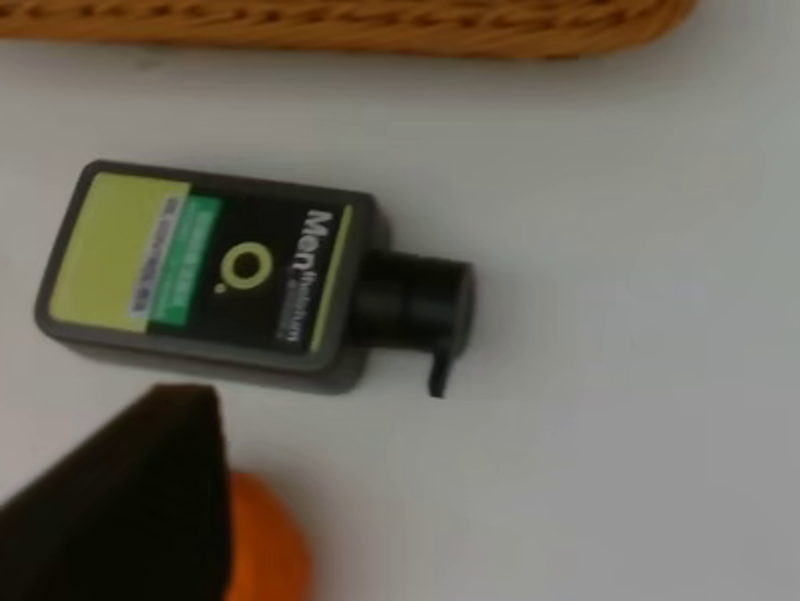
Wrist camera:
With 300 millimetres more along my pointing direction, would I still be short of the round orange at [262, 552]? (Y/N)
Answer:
N.
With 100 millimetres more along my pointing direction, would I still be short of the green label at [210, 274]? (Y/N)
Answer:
Y.
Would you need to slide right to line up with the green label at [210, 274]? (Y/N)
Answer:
N.
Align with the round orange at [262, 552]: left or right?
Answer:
Left.
